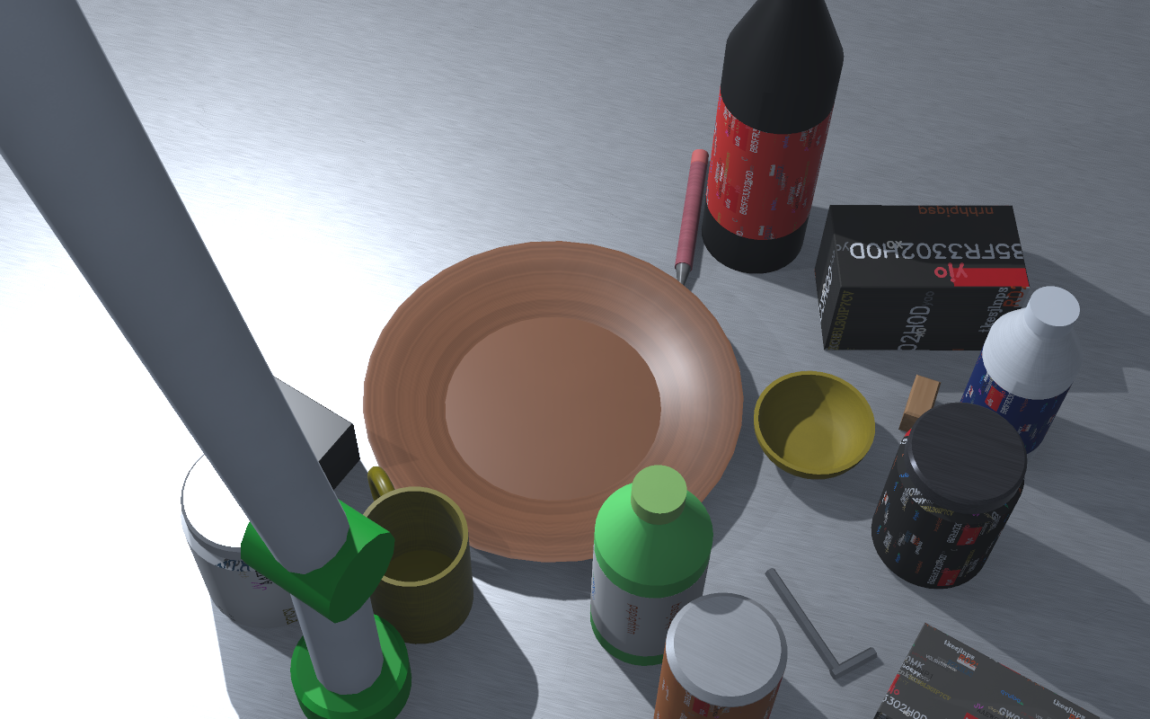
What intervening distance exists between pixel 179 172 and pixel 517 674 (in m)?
0.48

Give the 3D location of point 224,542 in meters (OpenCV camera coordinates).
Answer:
(-0.200, 0.104, 0.880)

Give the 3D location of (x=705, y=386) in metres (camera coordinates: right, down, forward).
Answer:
(0.089, 0.019, 1.052)

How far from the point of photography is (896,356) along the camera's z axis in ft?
3.56

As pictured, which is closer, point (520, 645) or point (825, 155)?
point (520, 645)

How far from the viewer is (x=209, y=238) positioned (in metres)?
1.14

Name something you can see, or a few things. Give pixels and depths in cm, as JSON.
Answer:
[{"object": "mug", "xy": [420, 557], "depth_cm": 98.9}, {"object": "plate", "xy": [550, 391], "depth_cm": 106.1}]

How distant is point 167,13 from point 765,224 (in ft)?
1.76

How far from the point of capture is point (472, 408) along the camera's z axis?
1.05m

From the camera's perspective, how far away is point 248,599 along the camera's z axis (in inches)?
36.39

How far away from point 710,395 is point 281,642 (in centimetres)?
32.5

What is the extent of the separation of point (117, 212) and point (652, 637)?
1.715ft

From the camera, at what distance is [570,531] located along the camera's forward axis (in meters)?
0.99

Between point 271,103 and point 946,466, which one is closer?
point 946,466

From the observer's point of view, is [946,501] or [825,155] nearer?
[946,501]

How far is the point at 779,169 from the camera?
1029 mm

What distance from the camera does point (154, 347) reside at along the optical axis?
0.55 m

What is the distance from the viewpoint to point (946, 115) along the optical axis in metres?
1.22
